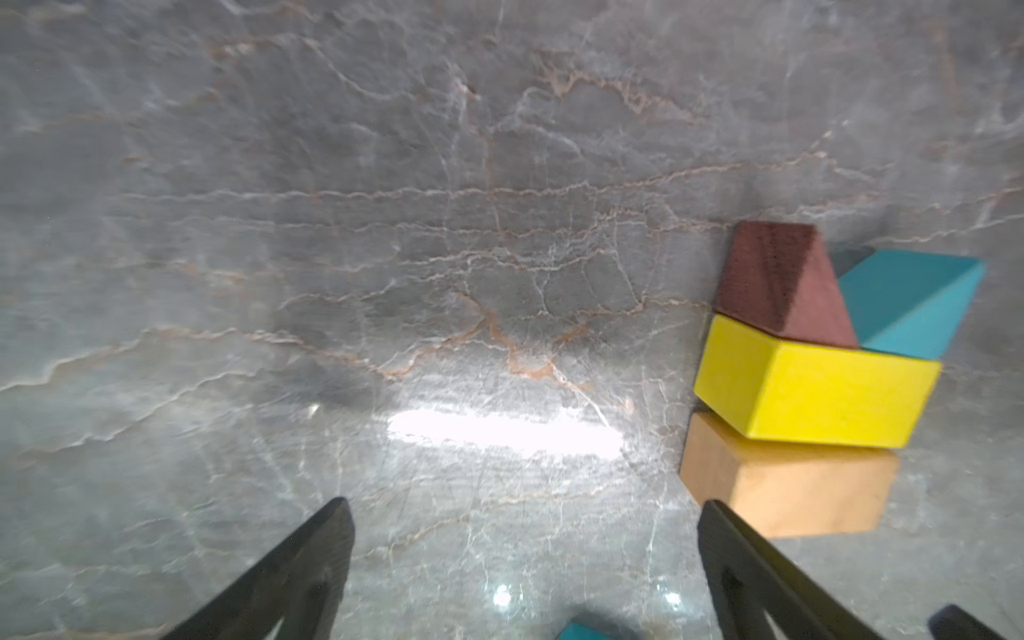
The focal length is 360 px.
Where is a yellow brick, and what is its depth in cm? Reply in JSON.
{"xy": [794, 392], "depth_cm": 10.3}
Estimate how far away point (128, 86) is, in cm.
8.7
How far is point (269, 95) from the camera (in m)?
0.092
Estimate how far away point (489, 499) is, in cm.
13.3
